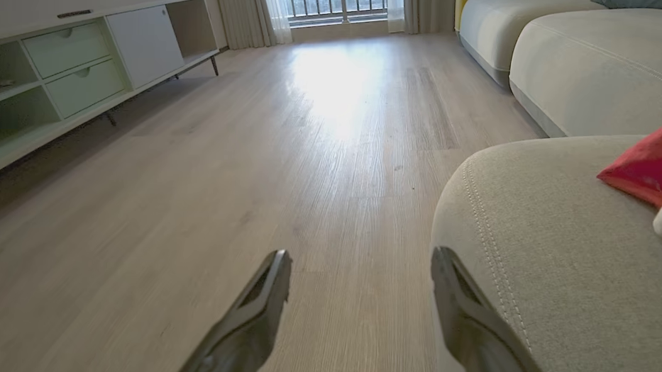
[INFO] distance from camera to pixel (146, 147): 1538 mm
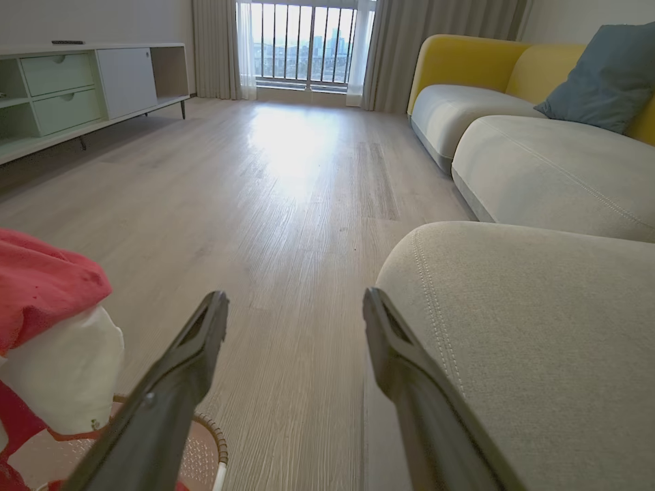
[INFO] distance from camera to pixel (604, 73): 1364 mm
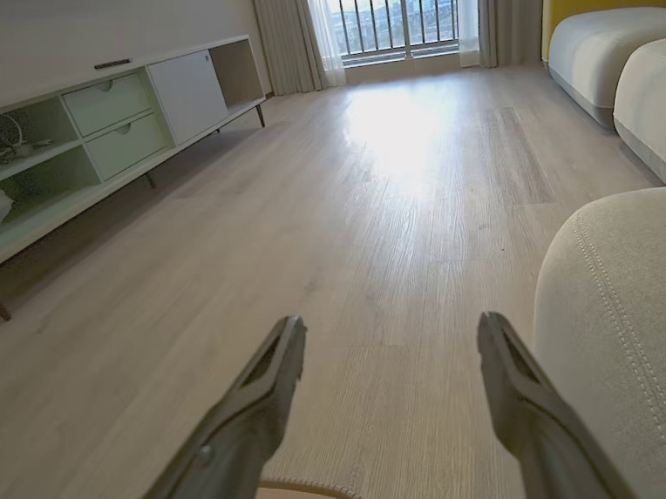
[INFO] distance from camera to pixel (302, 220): 1409 mm
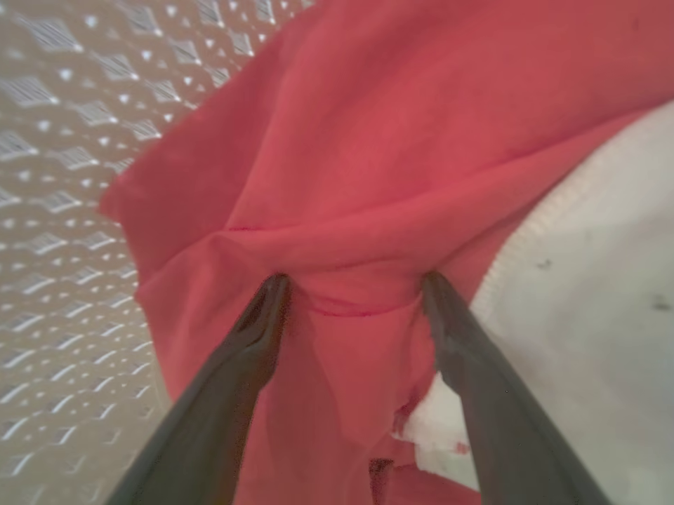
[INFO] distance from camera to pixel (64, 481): 132 mm
